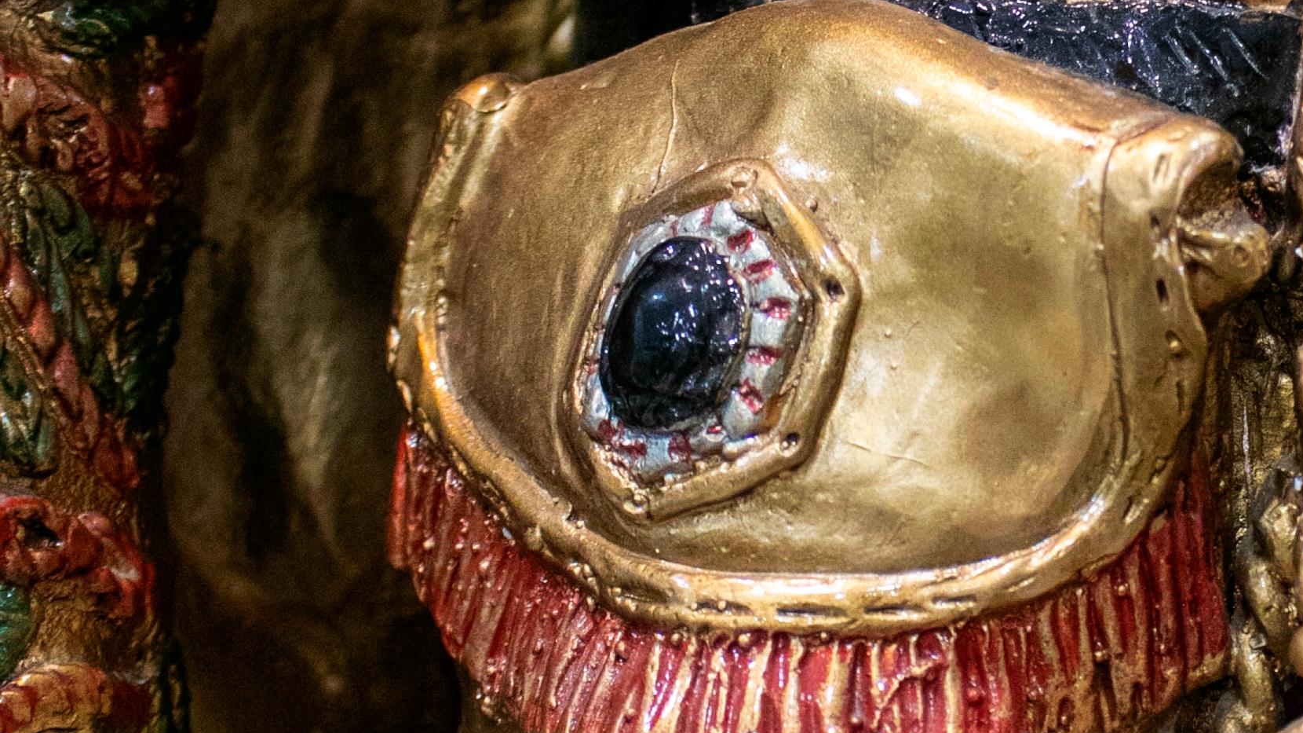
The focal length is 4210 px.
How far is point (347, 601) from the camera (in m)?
0.462
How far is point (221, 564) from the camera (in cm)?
45.2
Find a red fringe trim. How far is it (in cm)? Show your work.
Position in the image: (803, 683)
Edge pixels: (443, 640), (1212, 676)
Span in pixels = √((1212 - 443)² + (676 - 640)²) = 770 px
Real span ≈ 6.6 cm
Distance from the camera = focal length · real span / span in pixels = 4210 · 6.6 / 770 = 36.1 cm
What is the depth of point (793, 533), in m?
0.359
